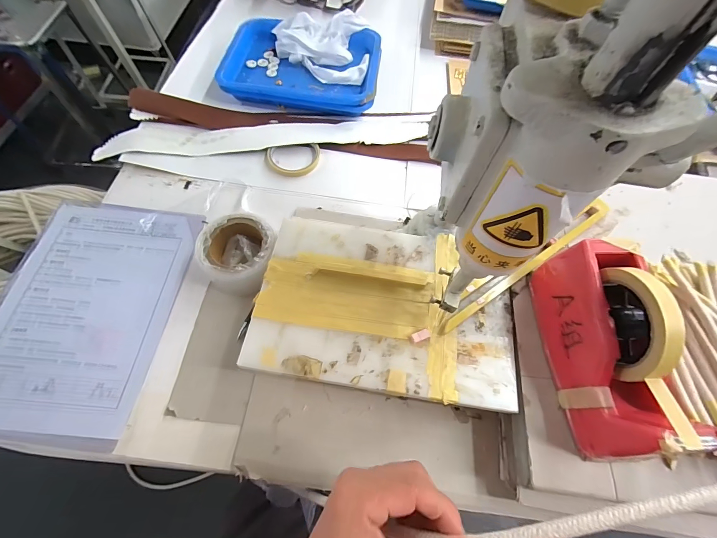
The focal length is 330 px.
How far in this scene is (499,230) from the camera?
0.210 m

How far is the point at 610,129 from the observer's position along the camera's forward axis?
134mm

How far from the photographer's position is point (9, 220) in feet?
2.349

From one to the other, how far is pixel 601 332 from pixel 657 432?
0.272 ft

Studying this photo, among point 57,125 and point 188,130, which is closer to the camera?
point 188,130

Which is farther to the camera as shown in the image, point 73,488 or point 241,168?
point 73,488

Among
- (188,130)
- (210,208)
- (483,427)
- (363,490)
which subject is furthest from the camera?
(188,130)

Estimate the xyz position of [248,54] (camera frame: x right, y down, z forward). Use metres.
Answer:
(-0.213, -0.413, 0.628)

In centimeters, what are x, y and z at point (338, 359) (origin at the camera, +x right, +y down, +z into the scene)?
(-2.2, 9.8, 35.3)

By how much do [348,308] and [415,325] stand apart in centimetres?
7.9

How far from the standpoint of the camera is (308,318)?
372 millimetres

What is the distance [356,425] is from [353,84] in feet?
1.866

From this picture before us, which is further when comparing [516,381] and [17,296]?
[17,296]

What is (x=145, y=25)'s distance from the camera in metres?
1.379

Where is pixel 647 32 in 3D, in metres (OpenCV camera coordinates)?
(0.104, -0.085, 0.117)

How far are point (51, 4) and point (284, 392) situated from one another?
1488mm

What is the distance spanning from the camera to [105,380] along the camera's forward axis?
385 millimetres

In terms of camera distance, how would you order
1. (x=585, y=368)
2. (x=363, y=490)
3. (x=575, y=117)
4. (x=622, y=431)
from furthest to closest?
1. (x=585, y=368)
2. (x=622, y=431)
3. (x=363, y=490)
4. (x=575, y=117)

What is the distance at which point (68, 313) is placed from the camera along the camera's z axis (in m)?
0.412

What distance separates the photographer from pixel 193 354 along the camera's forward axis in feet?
1.331

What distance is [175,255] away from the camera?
46.4 centimetres

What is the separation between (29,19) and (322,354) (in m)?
1.485

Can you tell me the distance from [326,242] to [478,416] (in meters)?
0.283
